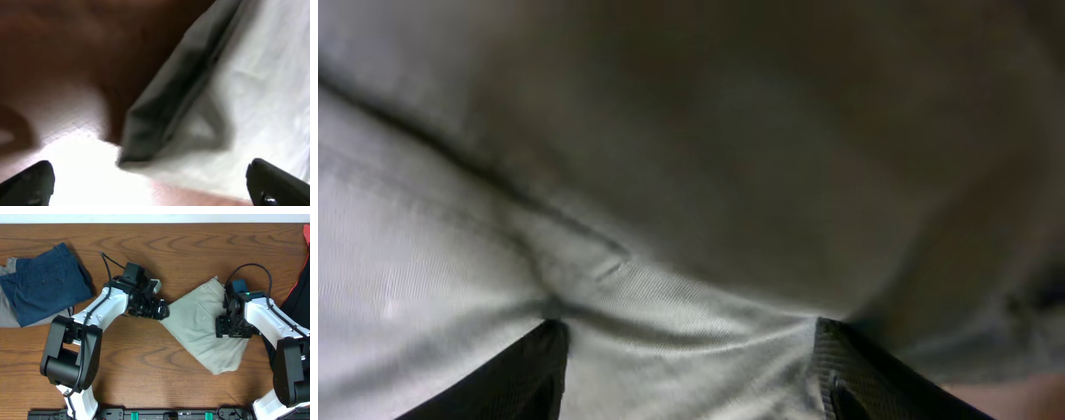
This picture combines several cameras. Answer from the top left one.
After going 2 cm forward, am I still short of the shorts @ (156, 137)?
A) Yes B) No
A
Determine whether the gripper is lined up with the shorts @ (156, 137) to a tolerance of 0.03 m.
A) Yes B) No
A
